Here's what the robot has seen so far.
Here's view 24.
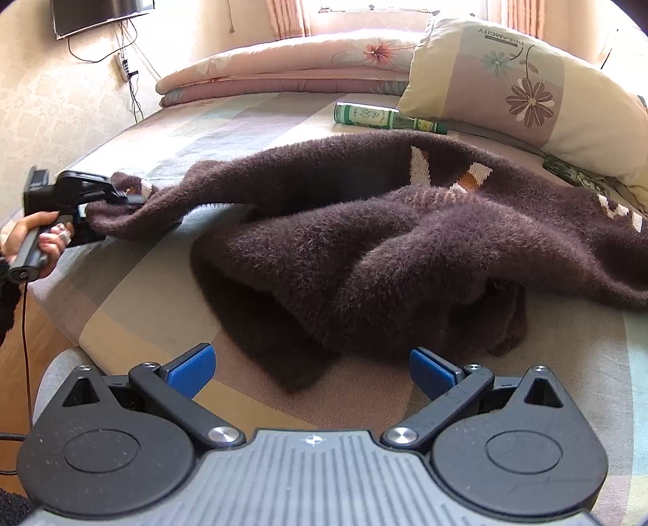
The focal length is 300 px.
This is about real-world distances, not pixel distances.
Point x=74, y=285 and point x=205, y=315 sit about 9.6 in from each other.
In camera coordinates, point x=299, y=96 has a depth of 31.9 in.
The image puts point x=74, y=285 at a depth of 12.8 in.
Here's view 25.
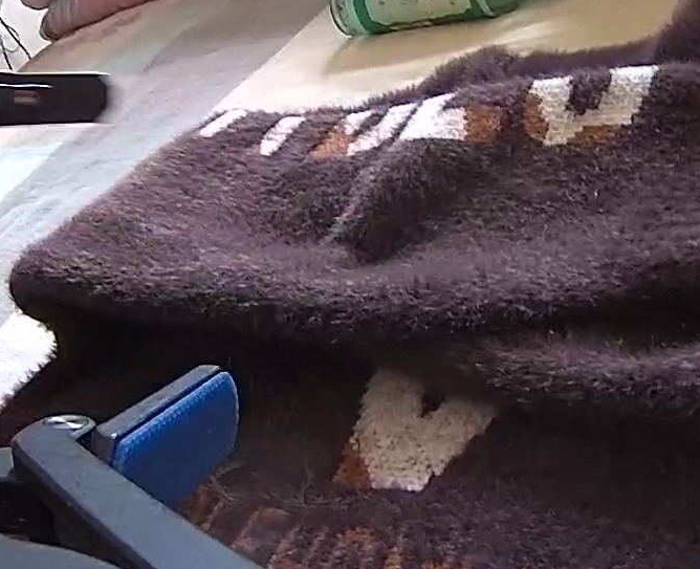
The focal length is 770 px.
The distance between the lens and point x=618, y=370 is 7.3 in.
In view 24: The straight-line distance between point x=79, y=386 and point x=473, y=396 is 4.5 in.
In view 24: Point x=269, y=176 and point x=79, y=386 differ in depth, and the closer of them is point x=79, y=386.
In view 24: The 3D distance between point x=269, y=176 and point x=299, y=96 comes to 26.1 in.
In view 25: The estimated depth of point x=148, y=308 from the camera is 11.8 in.
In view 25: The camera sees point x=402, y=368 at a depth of 9.7 in.
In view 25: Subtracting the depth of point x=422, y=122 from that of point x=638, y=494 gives -6.2 in.
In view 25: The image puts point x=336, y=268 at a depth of 11.4 in.
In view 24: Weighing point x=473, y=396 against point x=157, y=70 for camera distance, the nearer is point x=473, y=396.
